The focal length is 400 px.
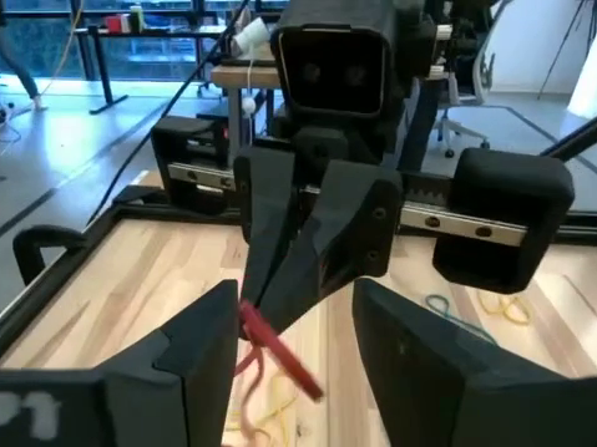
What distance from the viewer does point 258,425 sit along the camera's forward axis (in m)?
0.334

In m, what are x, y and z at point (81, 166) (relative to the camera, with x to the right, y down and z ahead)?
(-1.600, -0.424, 2.840)

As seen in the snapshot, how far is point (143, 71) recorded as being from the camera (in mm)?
4463

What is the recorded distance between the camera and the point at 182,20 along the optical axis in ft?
14.420

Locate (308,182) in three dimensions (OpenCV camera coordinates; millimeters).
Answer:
(4, -20, 194)

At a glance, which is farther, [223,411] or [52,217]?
[52,217]

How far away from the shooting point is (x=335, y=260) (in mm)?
173

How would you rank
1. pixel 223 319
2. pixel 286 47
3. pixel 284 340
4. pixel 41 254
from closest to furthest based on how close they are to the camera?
pixel 223 319 → pixel 286 47 → pixel 284 340 → pixel 41 254

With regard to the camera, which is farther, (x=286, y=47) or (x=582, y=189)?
(x=582, y=189)

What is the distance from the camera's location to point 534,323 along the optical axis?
1.499ft

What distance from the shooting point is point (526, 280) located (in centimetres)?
17.8

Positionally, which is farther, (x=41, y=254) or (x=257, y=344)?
(x=41, y=254)

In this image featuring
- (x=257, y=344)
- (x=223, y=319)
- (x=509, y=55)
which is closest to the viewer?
(x=223, y=319)

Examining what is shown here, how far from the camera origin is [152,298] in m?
0.463

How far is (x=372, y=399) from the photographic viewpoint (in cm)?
36.3

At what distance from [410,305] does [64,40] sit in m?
5.176

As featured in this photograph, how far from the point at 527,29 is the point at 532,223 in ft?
16.452

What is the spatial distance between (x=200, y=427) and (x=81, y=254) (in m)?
0.528

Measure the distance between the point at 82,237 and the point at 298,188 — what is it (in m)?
0.441

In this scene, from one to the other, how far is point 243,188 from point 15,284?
77.07 inches

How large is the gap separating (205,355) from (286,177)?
0.374 feet

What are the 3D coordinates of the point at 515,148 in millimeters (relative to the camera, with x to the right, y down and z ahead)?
(1683, -585, 3301)

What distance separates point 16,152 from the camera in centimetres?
301.9
